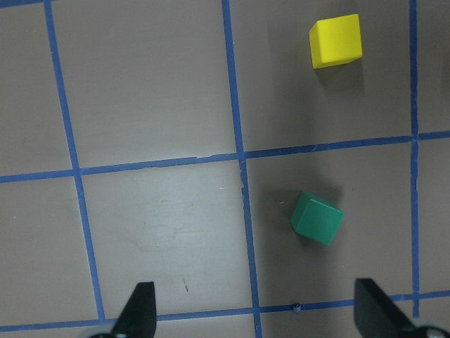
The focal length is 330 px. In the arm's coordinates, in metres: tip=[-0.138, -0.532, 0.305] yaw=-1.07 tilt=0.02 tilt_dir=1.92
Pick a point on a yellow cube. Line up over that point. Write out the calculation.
Yellow cube: at (335, 38)
Where the gripper would land: (242, 186)
Gap right in the image ≈ 0.112 m
Gap up in the image ≈ 0.186 m
Image right, in the arm's axes = (cos(yaw), sin(yaw)) = (cos(-1.07), sin(-1.07)) = (0.480, -0.877)
Image up, in the arm's axes = (-sin(yaw), cos(yaw)) = (0.877, 0.480)
Move = gap right · image right + gap up · image up = 0.112 · (0.480, -0.877) + 0.186 · (0.877, 0.480) = (0.217, -0.009) m
Goal = tip + move = (-0.138, -0.532) + (0.217, -0.009) = (0.079, -0.541) m
Length of the move = √(0.217² + (-0.009)²) = 0.217 m
Lined up to begin with (within 0.02 m)? 0.217 ≥ 0.02, so no
